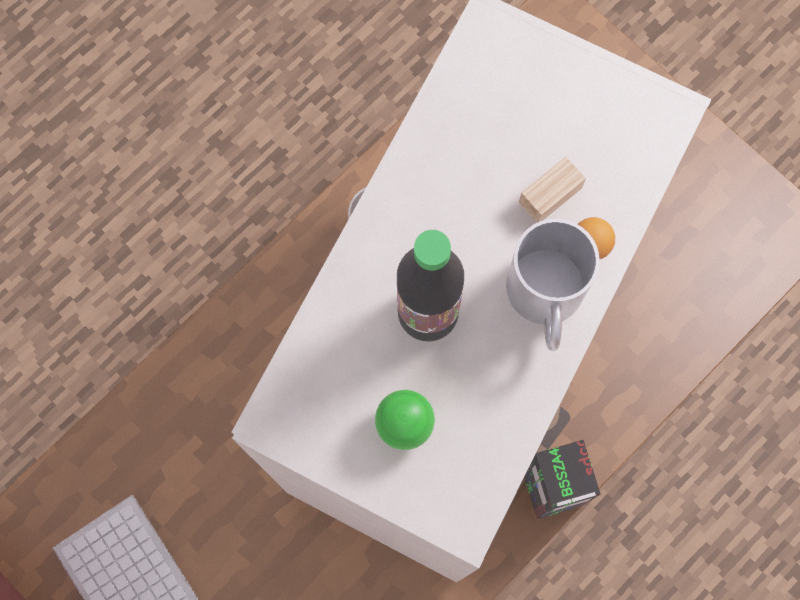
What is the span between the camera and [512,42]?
1.339 m

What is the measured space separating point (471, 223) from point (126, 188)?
1.547 meters

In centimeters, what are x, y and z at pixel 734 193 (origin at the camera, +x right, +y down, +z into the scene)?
(49.5, -15.8, 191.8)

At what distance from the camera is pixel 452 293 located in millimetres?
1124

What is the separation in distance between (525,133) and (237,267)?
141.7 centimetres

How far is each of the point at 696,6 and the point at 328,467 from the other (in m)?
1.873

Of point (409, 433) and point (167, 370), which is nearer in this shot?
point (409, 433)

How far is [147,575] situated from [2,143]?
127.4cm

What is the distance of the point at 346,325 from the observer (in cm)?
127.0

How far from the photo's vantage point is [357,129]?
8.926 ft

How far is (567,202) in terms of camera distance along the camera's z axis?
1.298m

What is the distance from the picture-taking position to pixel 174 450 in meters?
1.834

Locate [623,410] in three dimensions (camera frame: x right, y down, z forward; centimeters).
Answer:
(31.8, 15.7, 184.4)

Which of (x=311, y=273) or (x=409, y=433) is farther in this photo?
(x=311, y=273)

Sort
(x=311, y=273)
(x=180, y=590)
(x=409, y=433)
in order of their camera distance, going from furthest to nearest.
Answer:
1. (x=311, y=273)
2. (x=180, y=590)
3. (x=409, y=433)

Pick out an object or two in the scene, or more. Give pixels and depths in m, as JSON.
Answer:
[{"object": "ball", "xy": [404, 419], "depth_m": 1.191}, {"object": "block", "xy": [552, 190], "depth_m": 1.268}]

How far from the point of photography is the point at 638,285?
6.189 ft

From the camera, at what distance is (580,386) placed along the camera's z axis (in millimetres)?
1852
